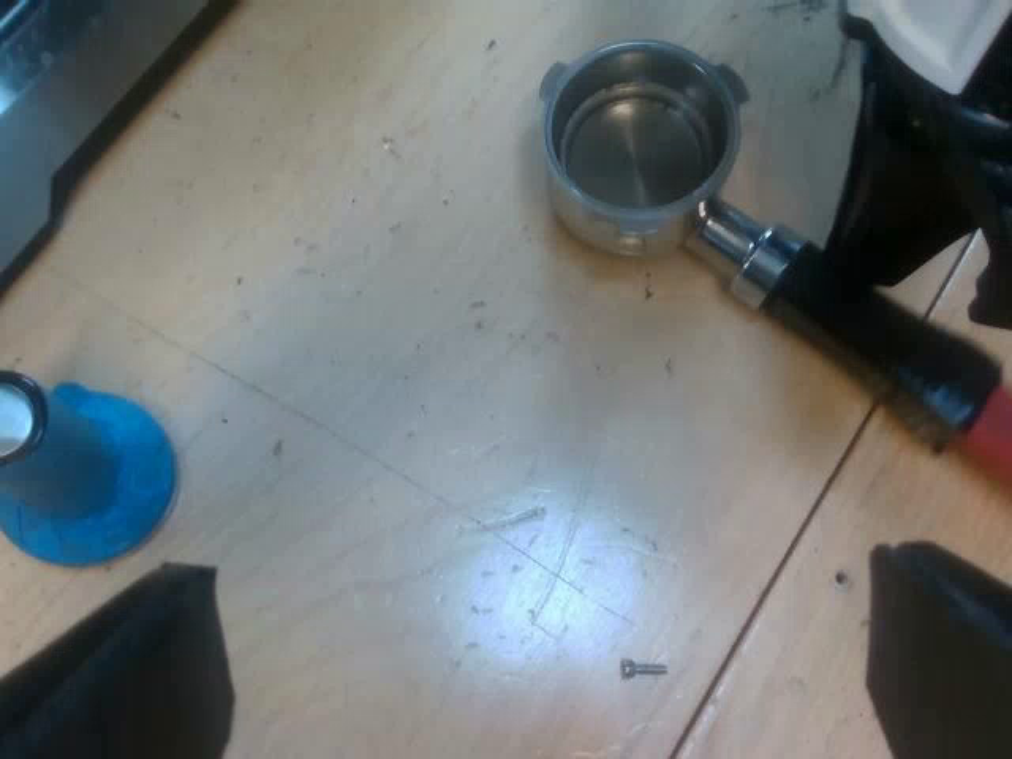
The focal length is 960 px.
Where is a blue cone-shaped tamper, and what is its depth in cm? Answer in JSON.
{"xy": [86, 457], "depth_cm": 24.4}
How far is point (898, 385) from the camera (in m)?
0.292
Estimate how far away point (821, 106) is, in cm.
34.3
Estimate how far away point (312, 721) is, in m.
0.273
